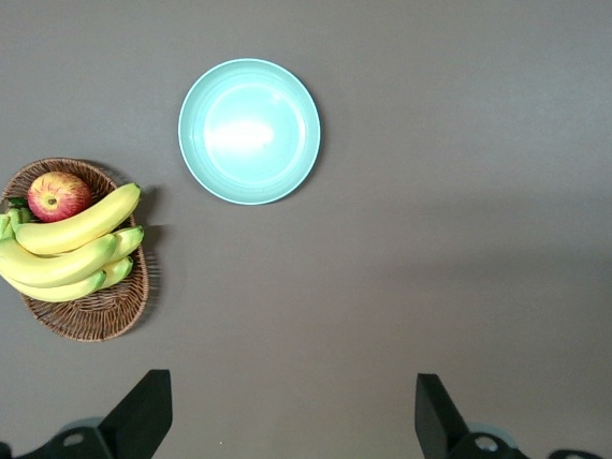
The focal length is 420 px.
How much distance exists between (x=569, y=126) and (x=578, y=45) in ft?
0.352

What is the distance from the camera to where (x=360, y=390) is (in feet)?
2.170

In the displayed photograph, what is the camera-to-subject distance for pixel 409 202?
0.609 m

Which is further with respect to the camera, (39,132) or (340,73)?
(39,132)

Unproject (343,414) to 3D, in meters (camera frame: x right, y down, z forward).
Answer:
(0.061, 0.304, 0.670)

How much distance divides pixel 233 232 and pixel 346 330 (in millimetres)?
232

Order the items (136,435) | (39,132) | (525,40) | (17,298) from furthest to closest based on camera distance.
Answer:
(17,298)
(39,132)
(525,40)
(136,435)

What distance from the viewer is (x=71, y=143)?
62.7 centimetres

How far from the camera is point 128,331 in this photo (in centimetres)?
67.1

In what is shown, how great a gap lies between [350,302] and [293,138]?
0.261 metres

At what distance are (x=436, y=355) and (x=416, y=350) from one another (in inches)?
1.32

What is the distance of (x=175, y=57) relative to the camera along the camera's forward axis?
59.8 centimetres

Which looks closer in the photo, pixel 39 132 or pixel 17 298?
pixel 39 132

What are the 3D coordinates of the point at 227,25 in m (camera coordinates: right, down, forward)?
(-0.109, -0.284, 0.587)

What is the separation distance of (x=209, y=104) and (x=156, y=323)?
0.349 metres

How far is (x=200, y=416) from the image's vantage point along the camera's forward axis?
687 mm

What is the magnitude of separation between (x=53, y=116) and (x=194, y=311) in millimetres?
356

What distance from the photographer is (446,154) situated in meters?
0.595

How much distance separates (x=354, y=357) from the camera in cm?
65.3

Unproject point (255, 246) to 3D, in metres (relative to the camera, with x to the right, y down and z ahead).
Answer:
(-0.077, 0.026, 0.635)

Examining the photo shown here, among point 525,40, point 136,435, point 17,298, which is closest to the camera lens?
point 136,435

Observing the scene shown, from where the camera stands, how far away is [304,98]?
576mm

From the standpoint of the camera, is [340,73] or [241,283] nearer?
[340,73]
